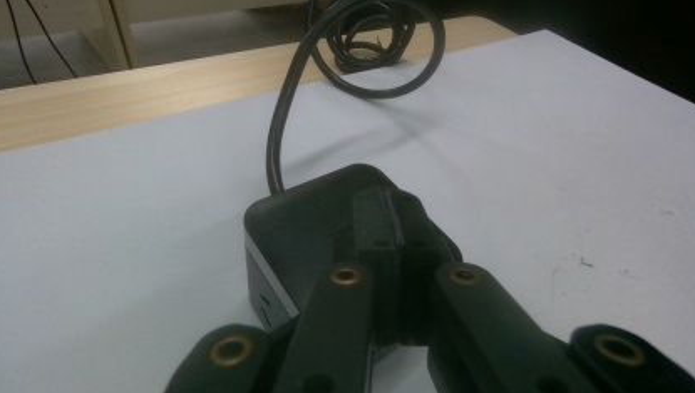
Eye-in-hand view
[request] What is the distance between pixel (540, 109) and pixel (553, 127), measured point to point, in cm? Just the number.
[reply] 2.7
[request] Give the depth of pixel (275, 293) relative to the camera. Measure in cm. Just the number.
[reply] 11.8
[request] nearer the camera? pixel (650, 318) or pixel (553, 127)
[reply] pixel (650, 318)
